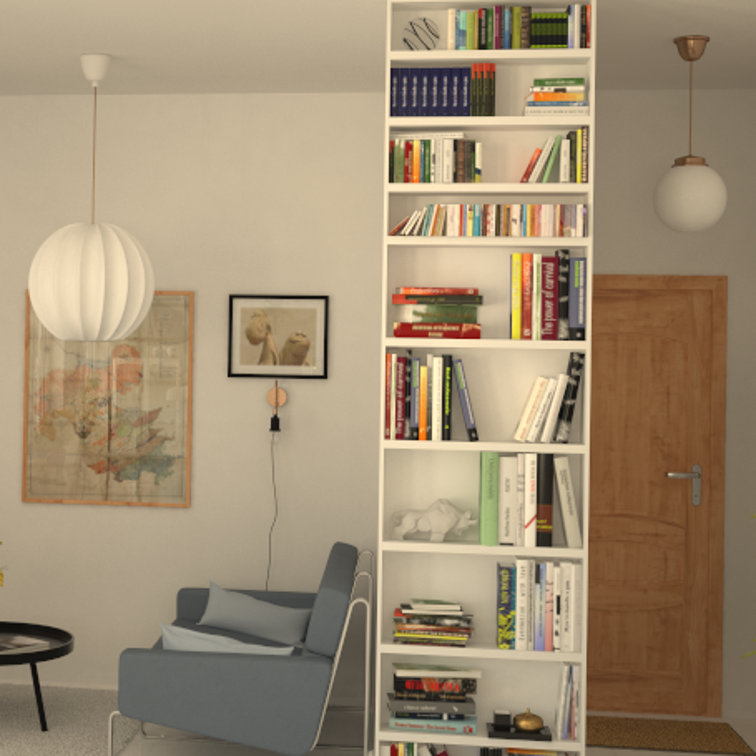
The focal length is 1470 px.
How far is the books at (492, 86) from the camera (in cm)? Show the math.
Edge pixels: (491, 63), (491, 115)
Physical span ≈ 18.4 cm
Span in the image = 115 - 63 = 52 px
Distance from the camera = focal length * physical span / span in the image = 1470 * 18.4 / 52 = 520.2 cm
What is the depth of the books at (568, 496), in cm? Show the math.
Edge pixels: (558, 454), (575, 548)
Physical span ≈ 33.6 cm
Span in the image = sqrt((575 - 558)^2 + (548 - 454)^2) = 96 px
Distance from the camera = focal length * physical span / span in the image = 1470 * 33.6 / 96 = 514.5 cm
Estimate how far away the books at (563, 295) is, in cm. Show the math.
Edge pixels: (563, 249), (561, 340)
Physical span ≈ 31.9 cm
Span in the image = sqrt((563 - 561)^2 + (340 - 249)^2) = 91 px
Distance from the camera = focal length * physical span / span in the image = 1470 * 31.9 / 91 = 515.3 cm
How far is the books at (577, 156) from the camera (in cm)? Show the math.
Edge pixels: (576, 130), (576, 181)
Physical span ≈ 18.1 cm
Span in the image = 181 - 130 = 51 px
Distance from the camera = focal length * physical span / span in the image = 1470 * 18.1 / 51 = 521.7 cm
